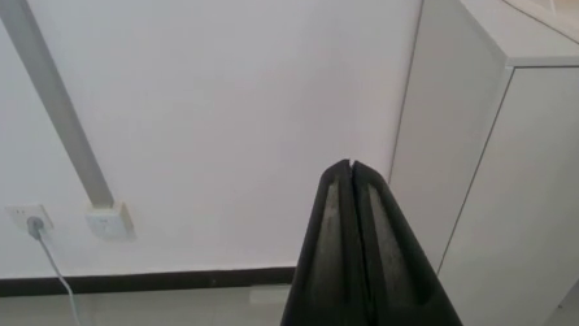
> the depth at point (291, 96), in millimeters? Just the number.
581
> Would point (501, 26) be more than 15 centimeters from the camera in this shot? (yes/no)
yes
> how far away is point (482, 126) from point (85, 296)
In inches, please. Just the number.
31.2
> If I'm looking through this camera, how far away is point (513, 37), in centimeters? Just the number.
32.6
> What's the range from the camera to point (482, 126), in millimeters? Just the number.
348
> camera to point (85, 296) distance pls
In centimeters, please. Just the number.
82.4
